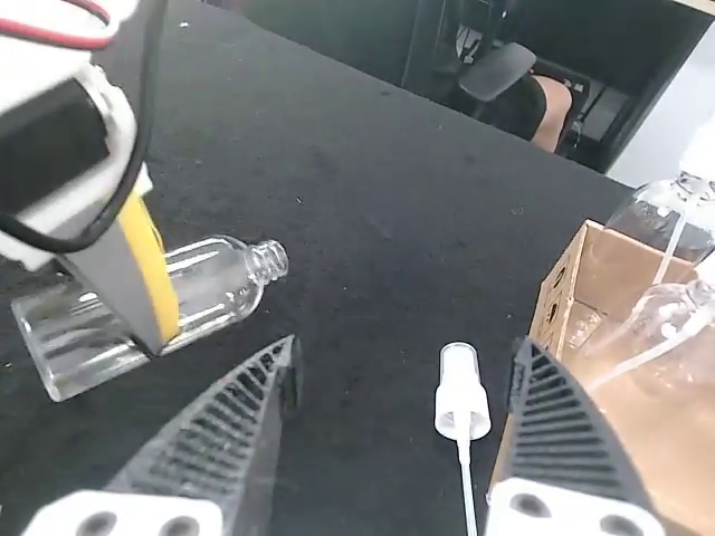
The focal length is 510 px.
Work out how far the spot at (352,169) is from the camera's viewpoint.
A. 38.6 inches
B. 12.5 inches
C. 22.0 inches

B

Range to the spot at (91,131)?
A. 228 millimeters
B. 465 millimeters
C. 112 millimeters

C

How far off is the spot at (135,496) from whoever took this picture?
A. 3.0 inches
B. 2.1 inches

A

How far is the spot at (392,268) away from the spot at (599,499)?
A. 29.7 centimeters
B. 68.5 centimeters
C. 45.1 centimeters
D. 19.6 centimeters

D

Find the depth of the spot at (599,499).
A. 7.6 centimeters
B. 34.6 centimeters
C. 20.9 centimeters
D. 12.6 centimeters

A

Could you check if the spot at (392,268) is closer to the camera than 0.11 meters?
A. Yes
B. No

B

